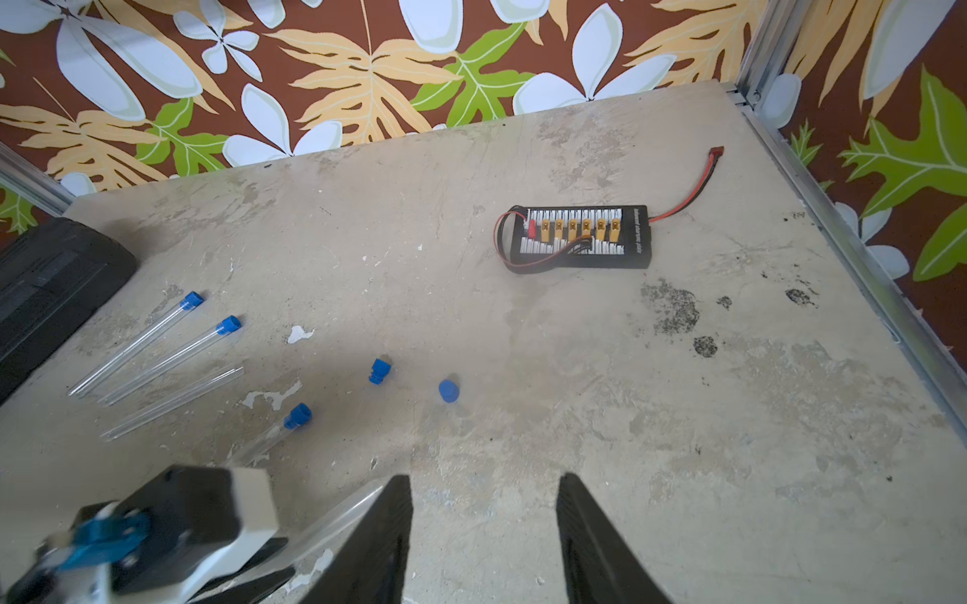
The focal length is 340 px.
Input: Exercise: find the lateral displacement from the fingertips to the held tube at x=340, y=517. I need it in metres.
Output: left: 0.116 metres
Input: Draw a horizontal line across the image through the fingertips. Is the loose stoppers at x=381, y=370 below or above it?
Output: above
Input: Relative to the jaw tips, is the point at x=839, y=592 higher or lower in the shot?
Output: lower
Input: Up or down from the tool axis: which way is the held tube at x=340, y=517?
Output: down
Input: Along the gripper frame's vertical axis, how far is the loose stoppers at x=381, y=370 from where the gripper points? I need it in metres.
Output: down: 0.111 metres
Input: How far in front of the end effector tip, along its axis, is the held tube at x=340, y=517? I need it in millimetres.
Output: 110 millimetres
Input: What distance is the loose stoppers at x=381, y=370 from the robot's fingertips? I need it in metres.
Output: 0.246 metres
